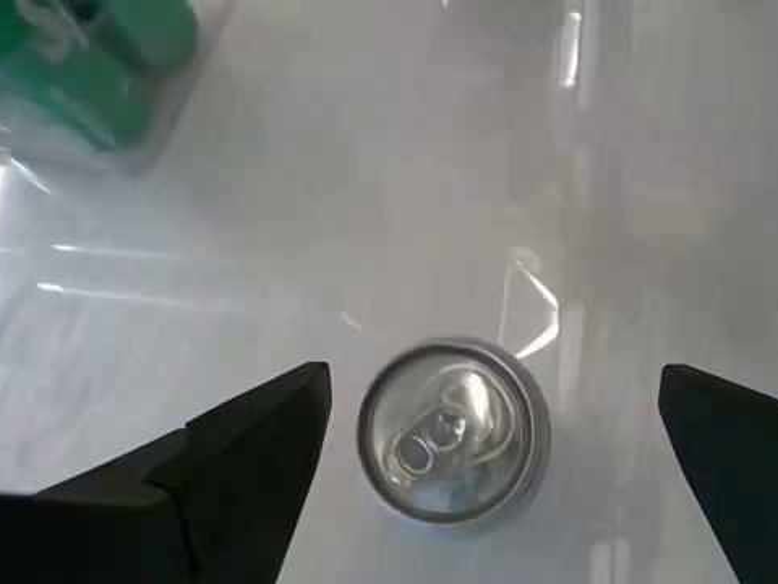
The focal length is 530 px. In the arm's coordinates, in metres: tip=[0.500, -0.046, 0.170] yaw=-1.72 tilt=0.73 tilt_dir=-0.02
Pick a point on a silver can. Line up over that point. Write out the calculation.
Silver can: pixel (454, 414)
Going straight down, the gripper lands at: (509, 417)
Offset right in the image: about -0.015 m
Offset up in the image: about 0.001 m
Image right, in the arm's axes = (cos(yaw), sin(yaw)) = (cos(-1.72), sin(-1.72)) = (-0.149, -0.989)
Image up, in the arm's axes = (-sin(yaw), cos(yaw)) = (0.989, -0.149)
Move = offset right * image right + offset up * image up = -0.015 * (-0.149, -0.989) + 0.001 * (0.989, -0.149) = (0.003, 0.015) m
Goal = tip + move = (0.500, -0.046) + (0.003, 0.015) = (0.503, -0.031) m
Length of the move = sqrt(0.003^2 + 0.015^2) = 0.015 m
Lined up to begin with (within 0.02 m)? 0.015 < 0.02, so yes
